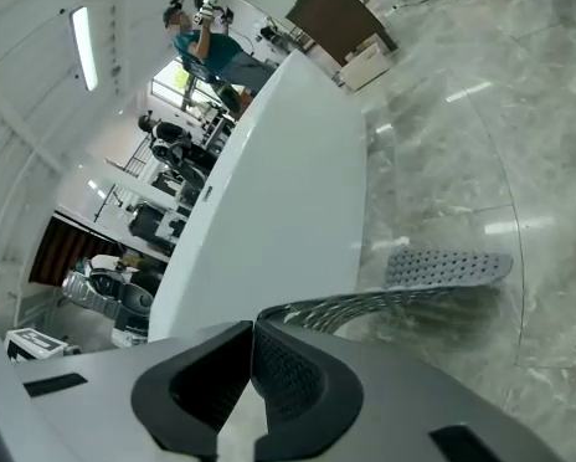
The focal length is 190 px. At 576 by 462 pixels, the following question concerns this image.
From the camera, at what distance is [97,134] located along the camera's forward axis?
6.599 ft

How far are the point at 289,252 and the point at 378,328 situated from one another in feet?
1.260

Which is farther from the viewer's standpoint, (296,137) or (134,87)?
(134,87)

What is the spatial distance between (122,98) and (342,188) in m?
4.245

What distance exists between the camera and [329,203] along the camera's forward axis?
0.656 meters

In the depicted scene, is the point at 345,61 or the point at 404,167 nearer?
the point at 404,167

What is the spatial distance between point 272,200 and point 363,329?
1.696 ft

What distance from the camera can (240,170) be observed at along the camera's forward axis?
445mm

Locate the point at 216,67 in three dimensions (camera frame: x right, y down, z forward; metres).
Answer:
(-0.579, -1.453, 1.264)

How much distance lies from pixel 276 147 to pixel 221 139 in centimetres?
350.3

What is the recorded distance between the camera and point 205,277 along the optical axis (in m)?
0.359

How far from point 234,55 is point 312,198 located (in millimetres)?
1636

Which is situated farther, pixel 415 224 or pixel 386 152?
pixel 386 152

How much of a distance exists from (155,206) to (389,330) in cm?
352.4

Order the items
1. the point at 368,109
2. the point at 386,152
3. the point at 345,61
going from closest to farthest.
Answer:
the point at 386,152 → the point at 368,109 → the point at 345,61

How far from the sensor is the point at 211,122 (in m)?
4.093

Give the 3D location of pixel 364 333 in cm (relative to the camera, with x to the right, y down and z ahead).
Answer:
(26.2, 33.9, 57.8)

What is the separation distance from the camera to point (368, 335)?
56.3 cm

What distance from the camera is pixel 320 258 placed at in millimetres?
588

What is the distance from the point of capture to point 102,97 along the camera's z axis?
1.841 metres

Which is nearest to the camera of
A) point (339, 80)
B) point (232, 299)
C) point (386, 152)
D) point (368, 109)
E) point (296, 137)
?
point (232, 299)

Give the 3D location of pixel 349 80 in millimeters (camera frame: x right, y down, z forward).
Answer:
(509, -1147, 1212)

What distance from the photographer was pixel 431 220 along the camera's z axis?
1.848 ft
